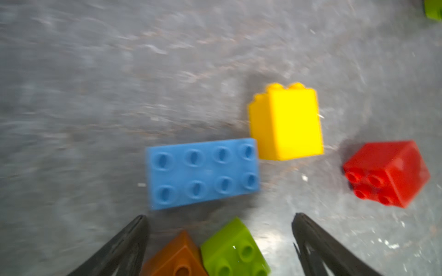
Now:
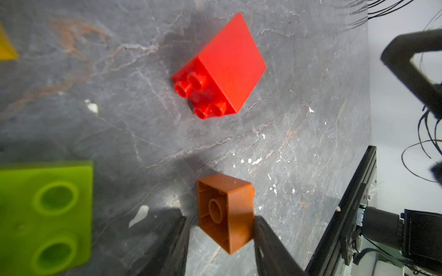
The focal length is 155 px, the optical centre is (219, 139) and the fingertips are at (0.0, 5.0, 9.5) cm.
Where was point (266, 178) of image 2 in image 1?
[401, 267]
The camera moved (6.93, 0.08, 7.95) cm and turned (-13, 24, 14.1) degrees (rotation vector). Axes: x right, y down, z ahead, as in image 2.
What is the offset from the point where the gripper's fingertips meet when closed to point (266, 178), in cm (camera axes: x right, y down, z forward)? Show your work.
Match in image 1: (401, 267)
Lens distortion: small
Corrected for the turn = (401, 267) rotated by (13, -24, -14.1) degrees = (296, 168)
Disparity in x = 296 - 266 = 30 px
Pixels from centre = 296 - 219 = 77 px
Depth = (focal length * move right - pixels from centre * move ahead) / disparity = (155 * 6.93 - 77 * 7.95) / 30 = (1074.15 - 612.15) / 30 = 462 / 30 = 15.4 cm
Right of the camera: about 4.6 cm
Down from the camera: about 3.6 cm
From the fingertips = (right, down, depth) - fingertips = (4.6, 3.6, 15.4) - (0.0, 5.0, 9.5) = (4.6, -1.4, 5.9) cm
Between the fingers? no
